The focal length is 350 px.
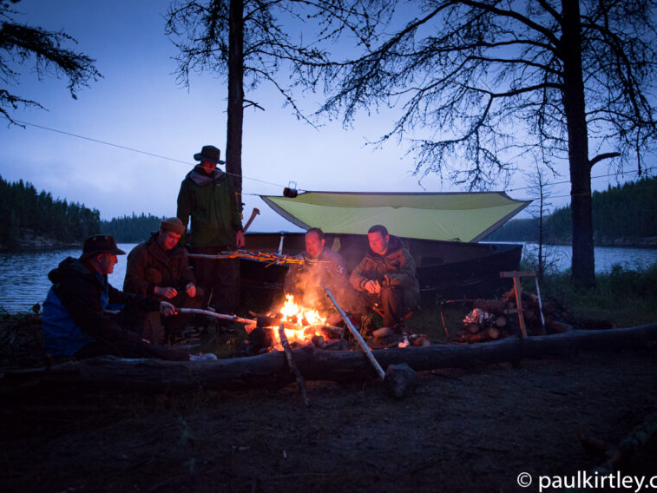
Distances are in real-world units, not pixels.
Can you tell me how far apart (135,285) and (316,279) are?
2346 mm

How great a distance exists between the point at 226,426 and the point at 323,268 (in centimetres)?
295

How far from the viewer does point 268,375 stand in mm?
3197

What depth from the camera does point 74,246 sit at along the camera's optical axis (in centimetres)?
5187

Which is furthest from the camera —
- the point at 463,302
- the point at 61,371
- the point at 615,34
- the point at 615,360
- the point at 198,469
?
the point at 615,34

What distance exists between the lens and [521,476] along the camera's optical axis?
2.01m

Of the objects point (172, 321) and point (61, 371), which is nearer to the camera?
point (61, 371)

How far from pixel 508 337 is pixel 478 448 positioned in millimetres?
2164

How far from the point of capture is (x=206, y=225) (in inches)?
222

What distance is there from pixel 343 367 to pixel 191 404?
1.36 m

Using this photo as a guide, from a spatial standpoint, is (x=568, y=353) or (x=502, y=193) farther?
(x=502, y=193)

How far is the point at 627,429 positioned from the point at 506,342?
150cm

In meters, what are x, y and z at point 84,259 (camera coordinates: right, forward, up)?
(-2.25, 3.27, -0.13)

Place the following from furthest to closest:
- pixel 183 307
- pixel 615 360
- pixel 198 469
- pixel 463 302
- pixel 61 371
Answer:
pixel 463 302
pixel 183 307
pixel 615 360
pixel 61 371
pixel 198 469

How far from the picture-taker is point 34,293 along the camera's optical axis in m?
10.8

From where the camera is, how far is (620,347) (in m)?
4.30

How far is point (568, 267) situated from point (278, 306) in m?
8.22

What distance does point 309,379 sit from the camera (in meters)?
3.34

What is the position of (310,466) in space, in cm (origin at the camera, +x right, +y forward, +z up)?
(-11, 213, -134)

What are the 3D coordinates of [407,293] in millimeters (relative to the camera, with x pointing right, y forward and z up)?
(1189, 5249, -713)

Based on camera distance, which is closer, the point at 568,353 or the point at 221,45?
the point at 568,353

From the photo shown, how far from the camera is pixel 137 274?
4.52 metres

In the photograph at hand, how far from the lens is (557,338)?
413cm
